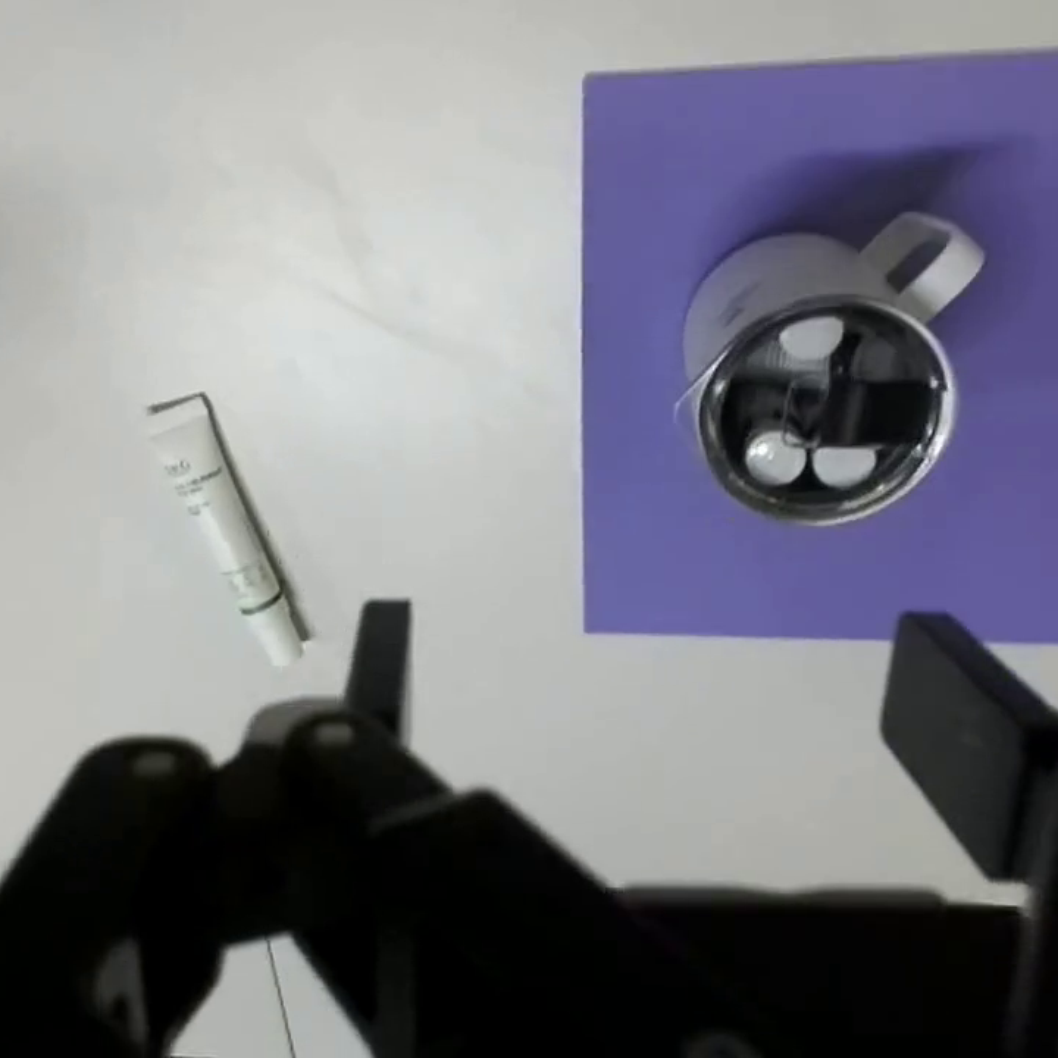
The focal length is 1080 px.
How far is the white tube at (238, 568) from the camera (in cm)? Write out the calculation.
Actual span ≈ 14.2 cm
Opposite edges: (172, 402), (277, 665)
Apparent span = √((277 − 172)² + (665 − 402)²) = 283 px
Depth = focal length × actual span ÷ apparent span = 1080 × 14.2 ÷ 283 = 54.2 cm
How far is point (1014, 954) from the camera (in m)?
0.090
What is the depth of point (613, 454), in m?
0.492
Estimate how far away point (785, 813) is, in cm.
58.1
